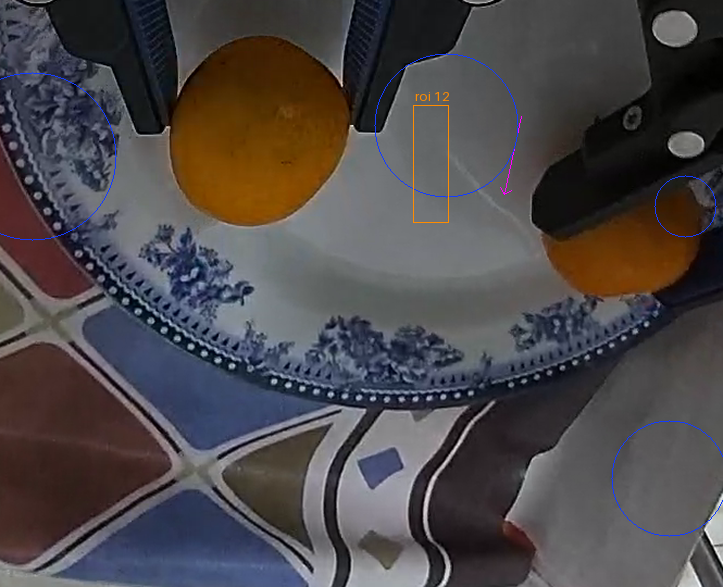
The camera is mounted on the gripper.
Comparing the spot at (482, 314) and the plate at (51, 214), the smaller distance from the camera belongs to the plate at (51, 214).
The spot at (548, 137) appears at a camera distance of 6 inches.
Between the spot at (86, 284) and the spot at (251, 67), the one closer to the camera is the spot at (251, 67).
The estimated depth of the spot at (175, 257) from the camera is 6 inches.
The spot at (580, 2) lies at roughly 6 inches from the camera.
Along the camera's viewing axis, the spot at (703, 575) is 7 inches out.
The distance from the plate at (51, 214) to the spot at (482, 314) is 5 inches.
